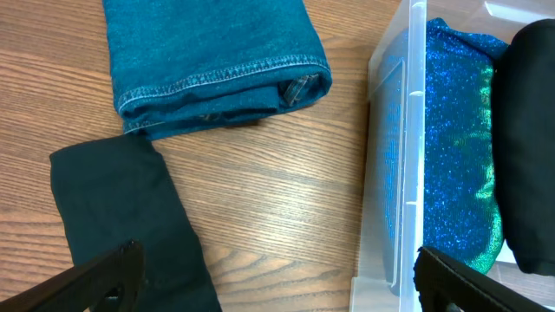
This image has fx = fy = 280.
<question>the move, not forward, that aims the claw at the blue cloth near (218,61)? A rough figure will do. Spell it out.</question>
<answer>Six centimetres left / four centimetres up.</answer>
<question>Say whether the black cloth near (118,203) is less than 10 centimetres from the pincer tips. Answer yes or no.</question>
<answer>No.</answer>
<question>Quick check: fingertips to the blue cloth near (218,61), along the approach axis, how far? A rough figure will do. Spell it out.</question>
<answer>Twenty centimetres.</answer>
